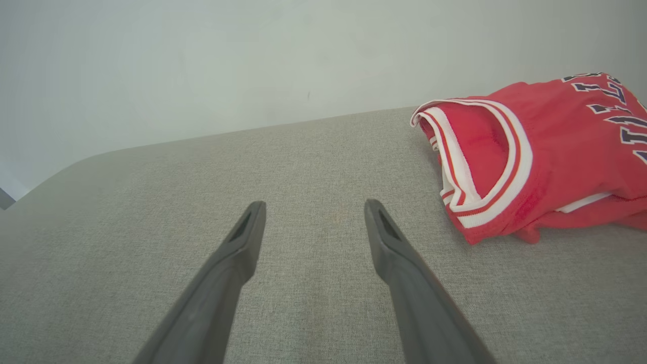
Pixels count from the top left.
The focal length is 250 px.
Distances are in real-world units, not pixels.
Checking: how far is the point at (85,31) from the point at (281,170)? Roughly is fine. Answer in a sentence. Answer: The real-world distance between the point at (85,31) and the point at (281,170) is approximately 60 cm.
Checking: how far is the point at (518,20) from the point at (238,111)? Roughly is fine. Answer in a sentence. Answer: The real-world distance between the point at (518,20) and the point at (238,111) is approximately 59 cm.
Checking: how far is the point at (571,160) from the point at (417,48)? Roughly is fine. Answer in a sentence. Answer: The real-world distance between the point at (571,160) and the point at (417,48) is approximately 42 cm.
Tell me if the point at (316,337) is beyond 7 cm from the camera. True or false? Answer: true
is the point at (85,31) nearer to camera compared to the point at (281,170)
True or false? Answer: false
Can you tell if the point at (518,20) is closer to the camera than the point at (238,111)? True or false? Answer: true
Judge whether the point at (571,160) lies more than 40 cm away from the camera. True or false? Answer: false
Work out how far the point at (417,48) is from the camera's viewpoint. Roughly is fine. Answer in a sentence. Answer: Along the camera's viewing axis, the point at (417,48) is 48 cm out.
